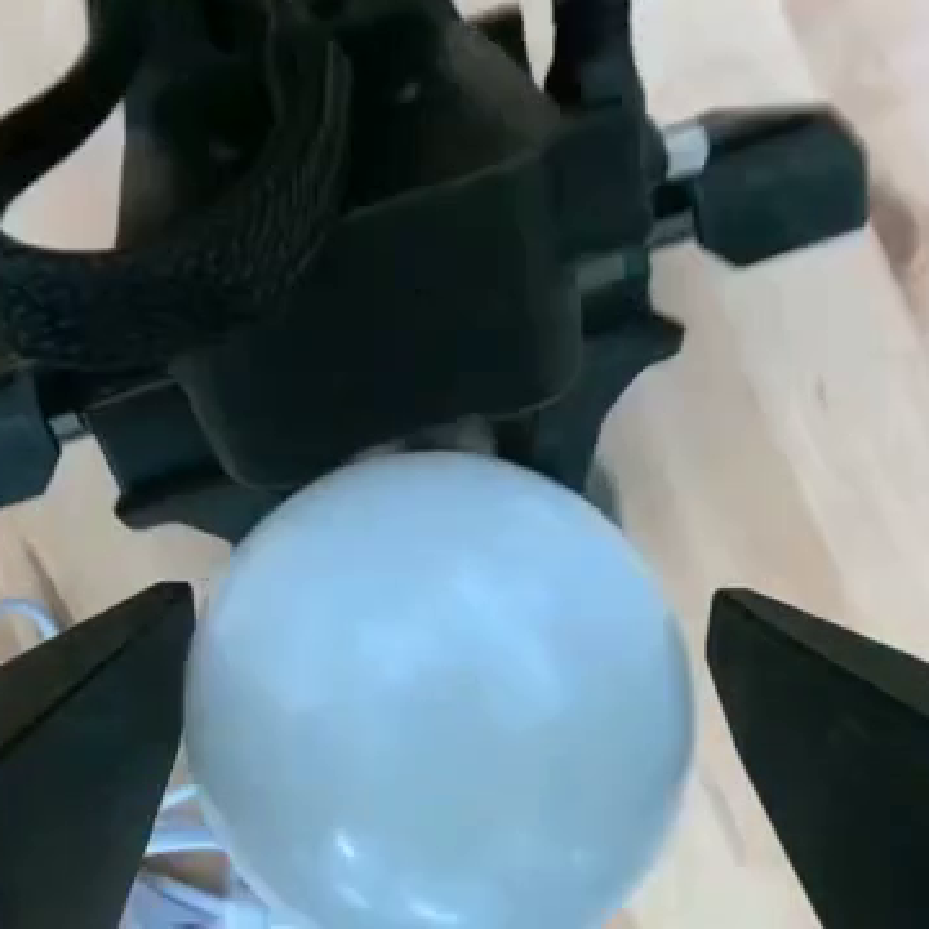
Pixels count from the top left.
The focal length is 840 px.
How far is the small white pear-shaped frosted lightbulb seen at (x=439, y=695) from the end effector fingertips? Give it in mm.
27mm
